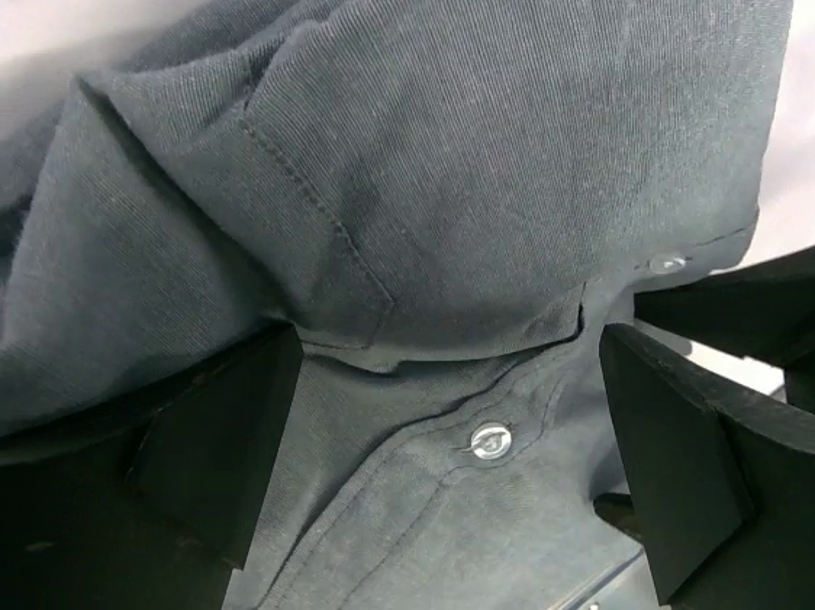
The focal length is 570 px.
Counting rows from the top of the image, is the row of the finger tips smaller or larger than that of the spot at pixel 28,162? larger
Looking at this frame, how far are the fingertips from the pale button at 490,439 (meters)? 0.056
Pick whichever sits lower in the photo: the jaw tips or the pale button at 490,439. the pale button at 490,439
